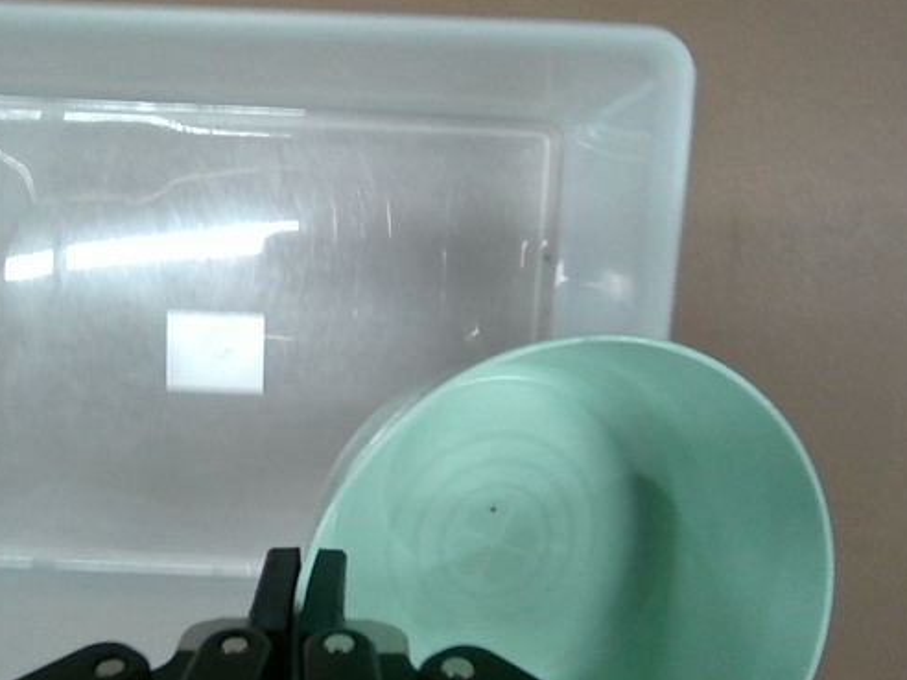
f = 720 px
Give your best guess for how wide the small white label is.
Options: 2 cm | 3 cm | 4 cm
4 cm
From where this photo was taken, how far away is the small white label?
Options: 17 cm | 33 cm | 64 cm
33 cm
How far off is the small white label located at <214, 349> from the box located at <98, 266>?
Options: 6 cm | 3 cm
6 cm
